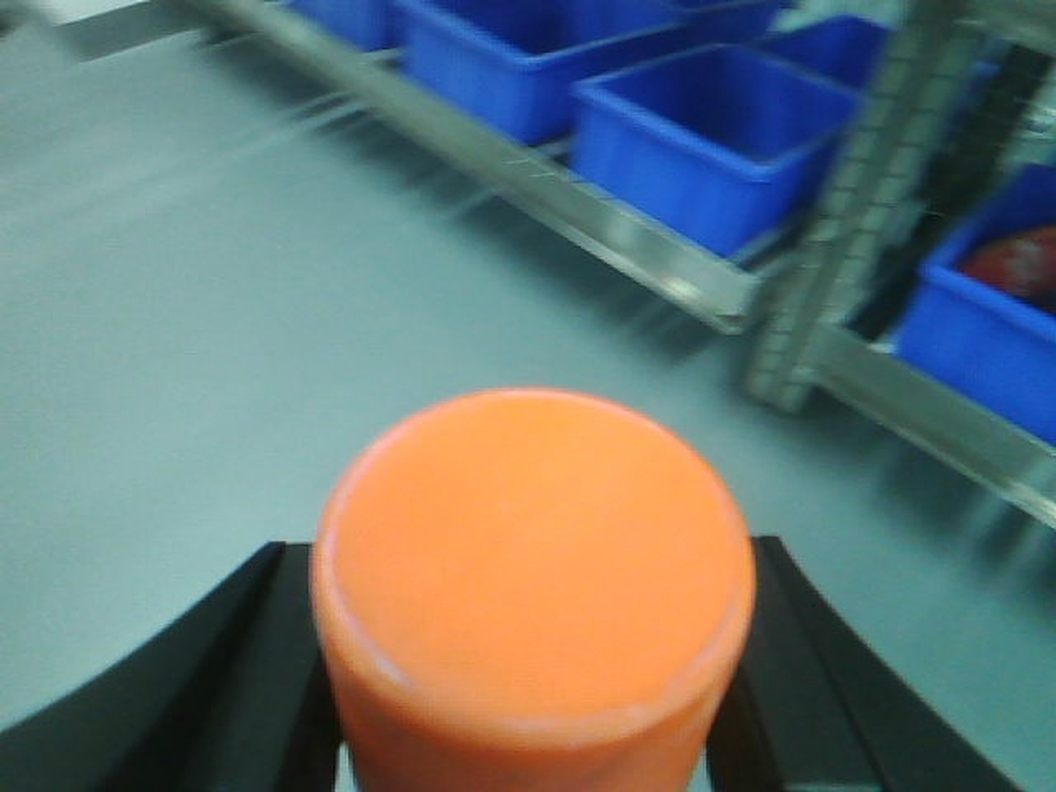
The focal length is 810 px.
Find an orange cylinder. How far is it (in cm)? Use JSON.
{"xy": [532, 546], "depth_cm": 9.2}
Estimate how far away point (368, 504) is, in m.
0.095
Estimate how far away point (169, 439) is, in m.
1.418
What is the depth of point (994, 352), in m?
1.093
